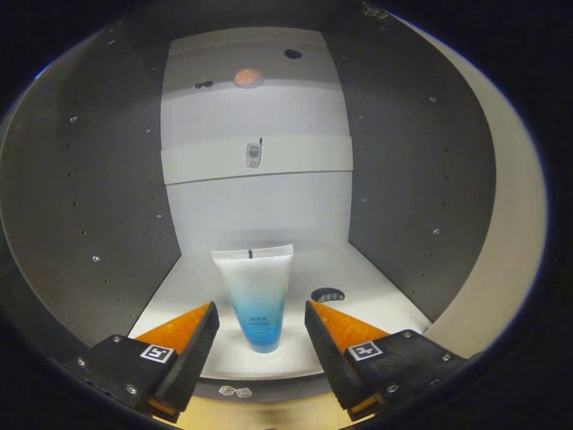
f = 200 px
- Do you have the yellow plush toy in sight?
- No.
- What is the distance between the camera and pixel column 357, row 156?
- 32.0 centimeters.
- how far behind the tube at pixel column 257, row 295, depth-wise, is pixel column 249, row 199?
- 22.2 centimeters.
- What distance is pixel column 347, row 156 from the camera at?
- 33.8 centimeters.
